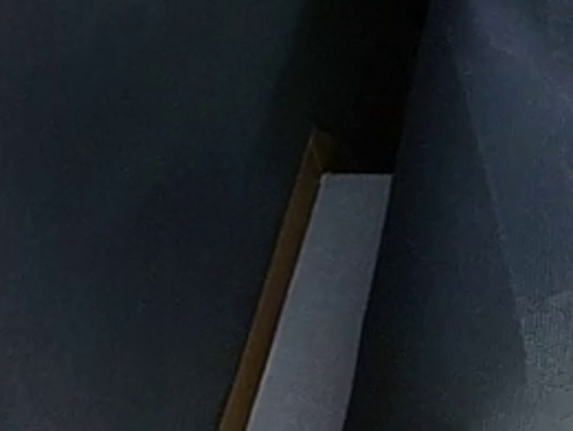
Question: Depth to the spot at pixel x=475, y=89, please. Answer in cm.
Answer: 11.0

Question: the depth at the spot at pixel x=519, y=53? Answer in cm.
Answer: 11.0

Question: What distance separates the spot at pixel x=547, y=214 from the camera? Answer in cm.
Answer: 10.6

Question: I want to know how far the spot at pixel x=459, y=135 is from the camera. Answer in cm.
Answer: 10.9

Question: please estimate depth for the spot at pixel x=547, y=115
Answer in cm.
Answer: 10.8

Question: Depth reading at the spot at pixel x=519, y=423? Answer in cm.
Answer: 10.4

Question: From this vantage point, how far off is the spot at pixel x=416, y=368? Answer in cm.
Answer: 10.7

